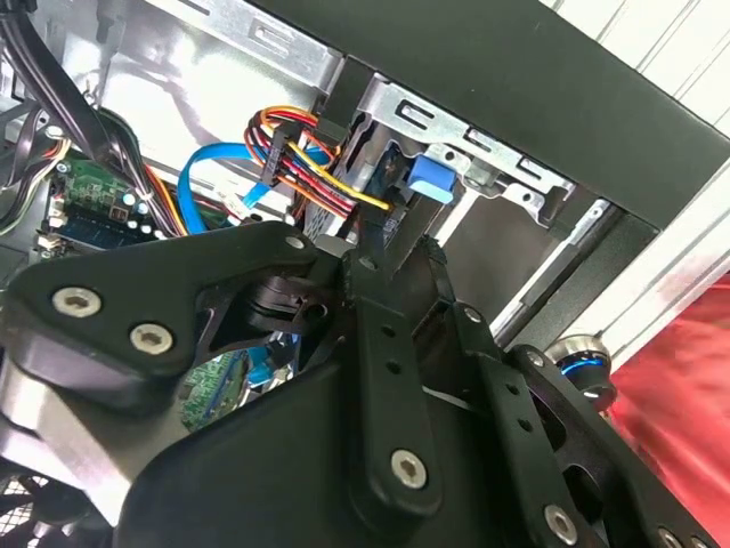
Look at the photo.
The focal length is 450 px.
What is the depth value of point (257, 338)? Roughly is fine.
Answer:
roughly 105 mm
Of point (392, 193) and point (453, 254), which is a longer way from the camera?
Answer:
point (453, 254)
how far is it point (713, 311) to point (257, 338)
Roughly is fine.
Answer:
roughly 613 mm
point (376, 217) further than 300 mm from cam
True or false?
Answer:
false
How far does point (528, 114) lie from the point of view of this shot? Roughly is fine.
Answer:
roughly 139 mm
